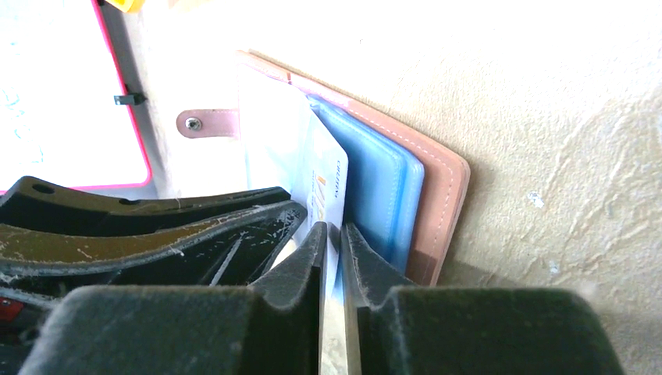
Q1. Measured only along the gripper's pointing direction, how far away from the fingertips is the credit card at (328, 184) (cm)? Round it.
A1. roughly 1 cm

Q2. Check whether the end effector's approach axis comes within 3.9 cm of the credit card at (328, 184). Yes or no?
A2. yes

